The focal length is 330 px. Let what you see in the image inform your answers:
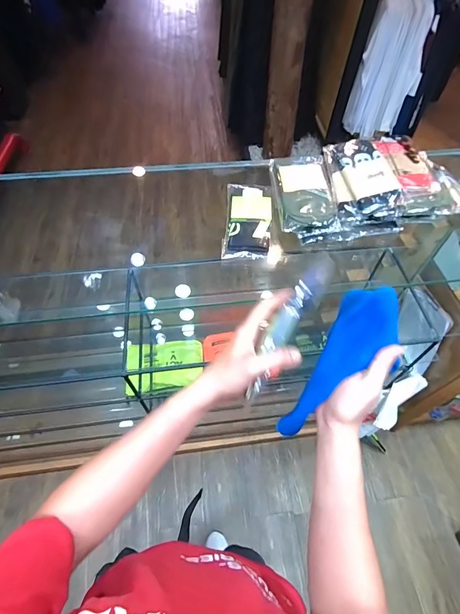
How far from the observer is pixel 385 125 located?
7.563 ft

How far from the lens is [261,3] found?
2011 mm

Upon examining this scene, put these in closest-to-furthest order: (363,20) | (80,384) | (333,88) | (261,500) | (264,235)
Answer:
(264,235)
(261,500)
(80,384)
(363,20)
(333,88)

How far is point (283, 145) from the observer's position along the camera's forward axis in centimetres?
244.4

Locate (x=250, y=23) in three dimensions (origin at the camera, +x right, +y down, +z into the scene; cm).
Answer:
(13.3, -181.4, 212.1)

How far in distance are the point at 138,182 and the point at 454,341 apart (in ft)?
7.06

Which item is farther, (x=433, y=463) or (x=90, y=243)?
(x=90, y=243)

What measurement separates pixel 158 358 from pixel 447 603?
55.23 inches

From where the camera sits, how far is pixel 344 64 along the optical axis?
2.14 metres

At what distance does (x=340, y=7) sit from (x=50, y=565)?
291.7 centimetres

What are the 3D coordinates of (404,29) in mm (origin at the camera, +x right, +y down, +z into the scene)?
(985, -1564, 1871)

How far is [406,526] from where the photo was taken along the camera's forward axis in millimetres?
1350

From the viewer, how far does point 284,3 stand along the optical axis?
5.986 feet

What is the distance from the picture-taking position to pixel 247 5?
6.785 feet

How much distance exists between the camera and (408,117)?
2.28 meters

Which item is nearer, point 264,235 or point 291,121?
point 264,235

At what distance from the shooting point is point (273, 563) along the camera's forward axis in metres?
1.26

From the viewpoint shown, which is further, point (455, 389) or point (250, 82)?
point (250, 82)

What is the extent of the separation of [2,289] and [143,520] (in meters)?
1.43

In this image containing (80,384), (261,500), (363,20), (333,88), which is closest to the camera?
(261,500)

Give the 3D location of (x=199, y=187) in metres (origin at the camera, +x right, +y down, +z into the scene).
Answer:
(-0.224, -0.888, 2.471)

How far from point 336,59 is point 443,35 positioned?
60.5cm

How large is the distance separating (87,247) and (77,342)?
2.929 ft
